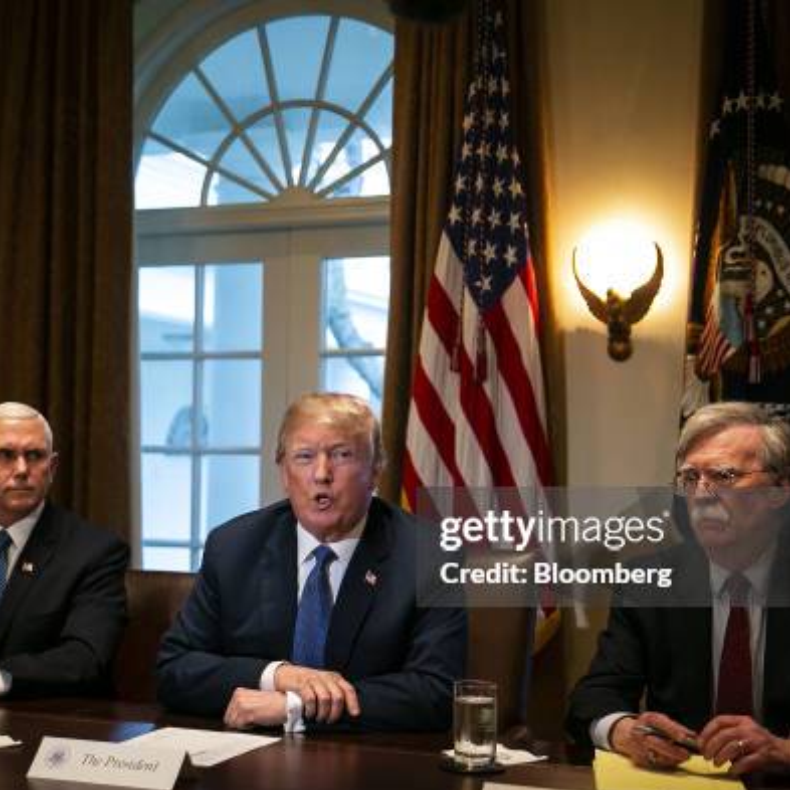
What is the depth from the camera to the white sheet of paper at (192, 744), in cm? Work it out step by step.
Edges: (124, 741), (277, 738)
Physical span across the view: about 25.6 cm
Apparent span = sqrt((277 - 124)^2 + (741 - 738)^2) = 153 px
Focal length: about 1290 px
Distance = focal length * physical span / apparent span = 1290 * 25.6 / 153 = 215.8 cm
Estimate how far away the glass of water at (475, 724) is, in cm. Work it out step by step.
Edges: (475, 679), (475, 770)
Physical span across the view: about 13.9 cm
Apparent span = 770 - 679 = 91 px
Distance = focal length * physical span / apparent span = 1290 * 13.9 / 91 = 197.0 cm
